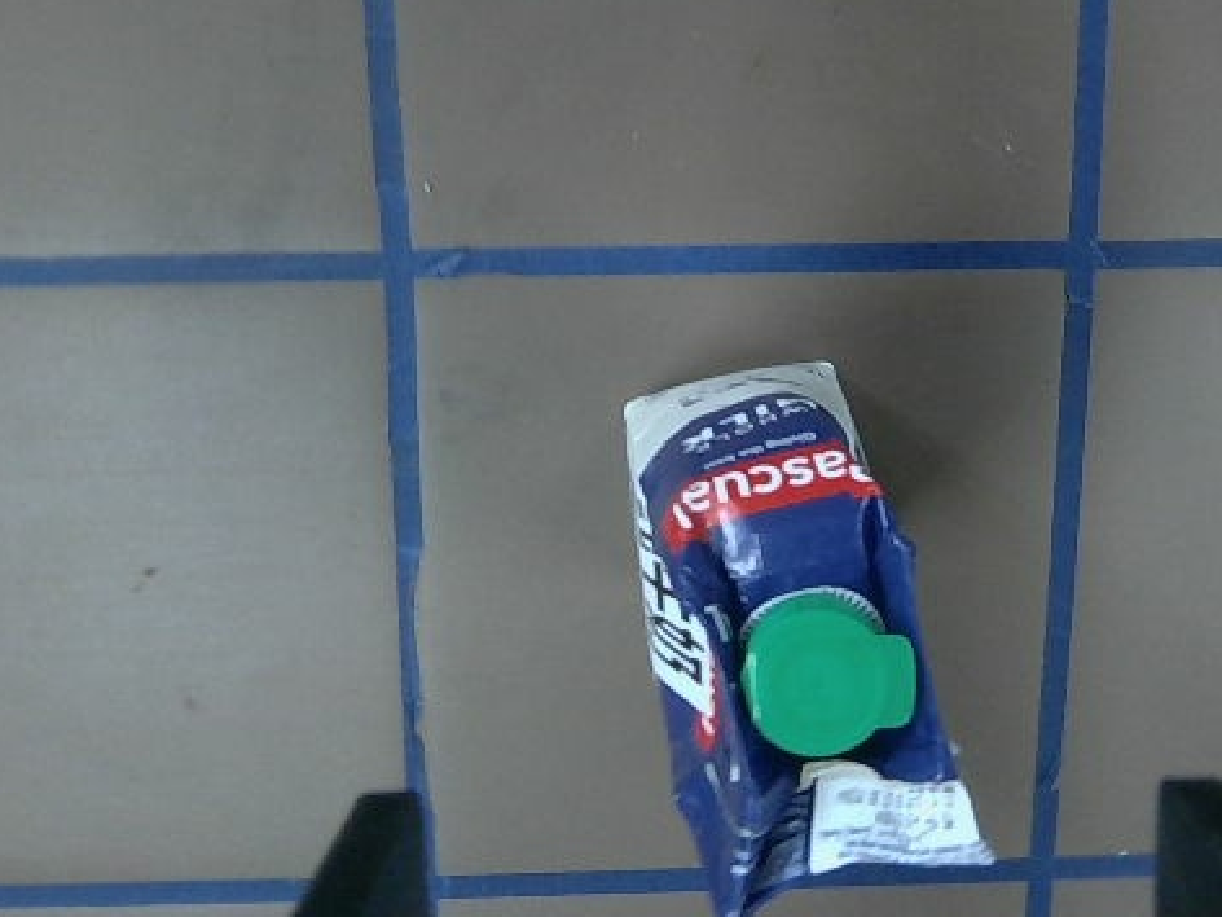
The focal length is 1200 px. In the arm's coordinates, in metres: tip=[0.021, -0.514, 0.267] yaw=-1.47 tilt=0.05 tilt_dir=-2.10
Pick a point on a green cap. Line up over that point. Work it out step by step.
Green cap: at (829, 677)
Going straight down, the gripper lands at: (737, 607)
Gap right in the image ≈ 0.018 m
Gap up in the image ≈ -0.012 m
Image right, in the arm's axes = (cos(yaw), sin(yaw)) = (cos(-1.47), sin(-1.47)) = (0.101, -0.995)
Image up, in the arm's axes = (-sin(yaw), cos(yaw)) = (0.995, 0.101)
Move = gap right · image right + gap up · image up = 0.018 · (0.101, -0.995) + (-0.012) · (0.995, 0.101) = (-0.010, -0.019) m
Target = tip + move = (0.021, -0.514) + (-0.010, -0.019) = (0.011, -0.533) m
Distance to move = √((-0.010)² + (-0.019)²) = 0.021 m
Lined up already (within 0.02 m)? 0.021 ≥ 0.02, so no
